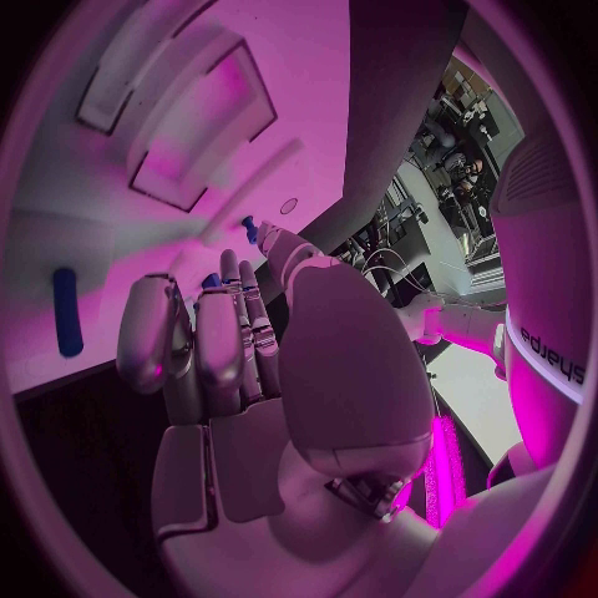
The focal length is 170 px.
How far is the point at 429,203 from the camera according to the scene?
7.125 feet

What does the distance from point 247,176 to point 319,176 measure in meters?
0.094

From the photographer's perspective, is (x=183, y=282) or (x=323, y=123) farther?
(x=183, y=282)

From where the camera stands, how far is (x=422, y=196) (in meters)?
2.195

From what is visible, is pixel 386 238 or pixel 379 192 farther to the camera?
pixel 386 238

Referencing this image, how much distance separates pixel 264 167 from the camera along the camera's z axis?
4.54 inches

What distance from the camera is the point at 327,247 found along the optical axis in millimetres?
525

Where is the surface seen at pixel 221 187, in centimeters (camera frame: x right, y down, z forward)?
(-5.4, -6.5, 10.6)

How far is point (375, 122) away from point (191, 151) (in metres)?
0.189

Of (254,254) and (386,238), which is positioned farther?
(386,238)

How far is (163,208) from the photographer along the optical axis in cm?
8.6

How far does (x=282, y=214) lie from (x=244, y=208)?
61 mm

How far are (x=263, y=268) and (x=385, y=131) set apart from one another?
283 mm

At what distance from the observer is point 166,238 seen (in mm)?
106

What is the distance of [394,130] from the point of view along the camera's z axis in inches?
6.33

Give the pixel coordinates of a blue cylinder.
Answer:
(66, 310)

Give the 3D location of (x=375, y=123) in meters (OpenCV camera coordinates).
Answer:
(0.092, -0.158, 0.137)

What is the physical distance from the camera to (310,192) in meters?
0.189
